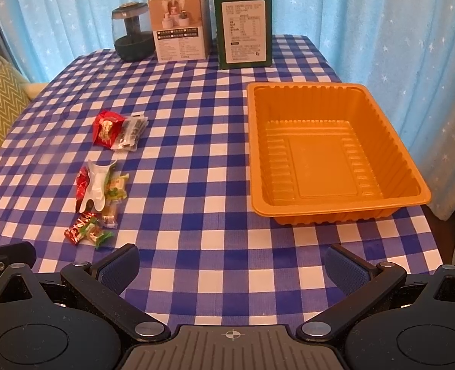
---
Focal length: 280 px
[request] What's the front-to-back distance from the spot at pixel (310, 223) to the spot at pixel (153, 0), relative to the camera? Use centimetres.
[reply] 23.9 cm.
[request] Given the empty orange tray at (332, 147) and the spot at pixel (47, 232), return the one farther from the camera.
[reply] The empty orange tray at (332, 147).
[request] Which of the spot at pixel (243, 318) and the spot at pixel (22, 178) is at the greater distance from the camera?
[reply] The spot at pixel (22, 178).
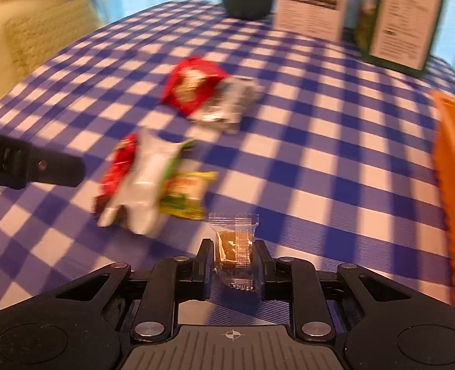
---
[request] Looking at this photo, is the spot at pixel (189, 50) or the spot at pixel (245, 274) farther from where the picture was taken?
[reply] The spot at pixel (189, 50).
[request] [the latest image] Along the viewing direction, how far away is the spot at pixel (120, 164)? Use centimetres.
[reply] 20.3 cm.
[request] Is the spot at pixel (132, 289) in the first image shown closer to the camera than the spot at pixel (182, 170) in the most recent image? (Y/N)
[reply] N.
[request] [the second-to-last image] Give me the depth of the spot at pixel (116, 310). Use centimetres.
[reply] 6.3 cm.
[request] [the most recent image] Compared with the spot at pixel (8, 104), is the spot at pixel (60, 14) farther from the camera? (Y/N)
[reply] Y.
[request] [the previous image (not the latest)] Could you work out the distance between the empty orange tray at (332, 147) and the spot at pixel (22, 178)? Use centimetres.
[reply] 56.1 cm.
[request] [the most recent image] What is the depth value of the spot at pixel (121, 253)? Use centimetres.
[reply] 18.4 cm.
